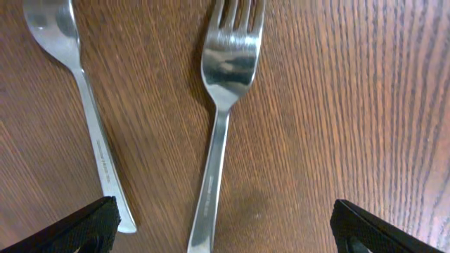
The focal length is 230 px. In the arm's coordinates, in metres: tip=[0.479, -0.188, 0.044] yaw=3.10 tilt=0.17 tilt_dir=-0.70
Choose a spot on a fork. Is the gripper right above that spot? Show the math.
Fork: pixel (224, 98)
Where the gripper would land: (234, 157)
Offset right in the image ≈ -0.006 m
Offset up in the image ≈ 0.038 m
Image right, in the arm's axes = (cos(yaw), sin(yaw)) = (cos(3.10), sin(3.10)) = (-0.999, 0.042)
Image up, in the arm's axes = (-sin(yaw), cos(yaw)) = (-0.042, -0.999)
Move = offset right * image right + offset up * image up = -0.006 * (-0.999, 0.042) + 0.038 * (-0.042, -0.999) = (0.004, -0.038) m
New position = tip + move = (0.479, -0.188) + (0.004, -0.038) = (0.483, -0.226) m
Distance to move = sqrt(0.004^2 + (-0.038)^2) = 0.038 m
Lined up (within 0.02 m)? 0.038 >= 0.02, so no
